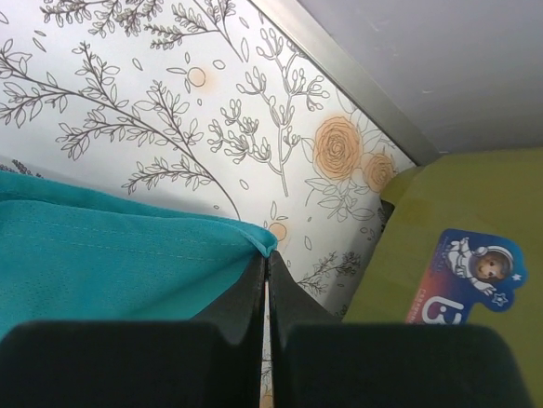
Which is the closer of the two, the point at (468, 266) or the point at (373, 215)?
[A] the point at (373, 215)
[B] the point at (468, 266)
[B]
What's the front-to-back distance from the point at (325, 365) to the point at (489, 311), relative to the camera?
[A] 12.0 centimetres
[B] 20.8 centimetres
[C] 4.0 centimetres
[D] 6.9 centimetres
[A]
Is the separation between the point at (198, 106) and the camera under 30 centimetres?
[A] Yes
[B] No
[A]
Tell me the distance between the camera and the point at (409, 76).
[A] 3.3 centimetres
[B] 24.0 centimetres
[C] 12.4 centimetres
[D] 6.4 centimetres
[B]
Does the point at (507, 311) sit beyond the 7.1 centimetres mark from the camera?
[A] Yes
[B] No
[A]
